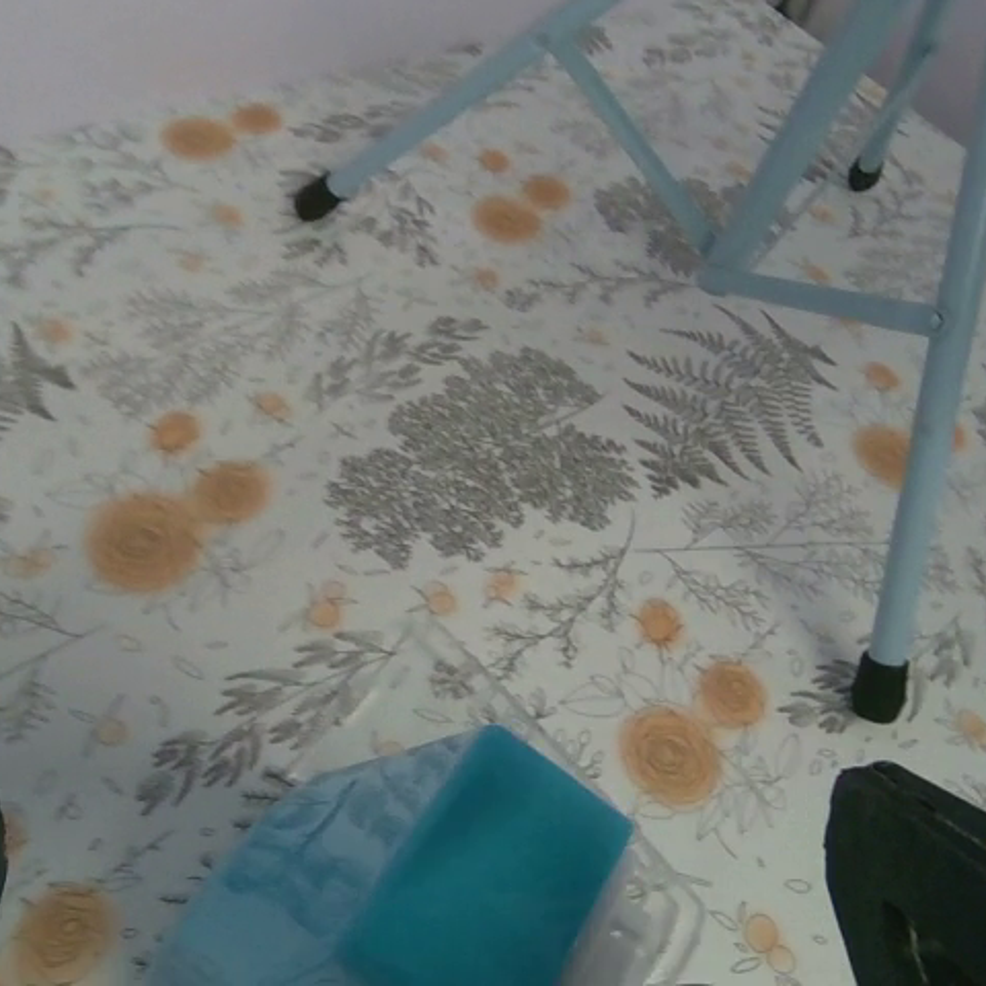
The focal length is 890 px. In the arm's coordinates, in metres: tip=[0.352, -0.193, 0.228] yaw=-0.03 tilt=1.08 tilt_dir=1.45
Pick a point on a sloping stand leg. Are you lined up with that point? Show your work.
Sloping stand leg: at (732, 247)
Where the gripper would land if lowered straight down: (388, 866)
Error right in the picture ≈ 0.177 m
Error up in the picture ≈ 0.314 m
Picture right, in the arm's axes = (cos(yaw), sin(yaw)) = (cos(-0.03), sin(-0.03)) = (1.000, -0.030)
Picture up, in the arm's axes = (-sin(yaw), cos(yaw)) = (0.030, 1.000)
Move = error right × picture right + error up × picture up = 0.177 × (1.000, -0.030) + 0.314 × (0.030, 1.000) = (0.186, 0.309) m
Target = tip + move = (0.352, -0.193) + (0.186, 0.309) = (0.538, 0.116) m
Distance to move = √(0.186² + 0.309²) = 0.361 m
Lined up (within 0.02 m)? 0.361 ≥ 0.02, so no
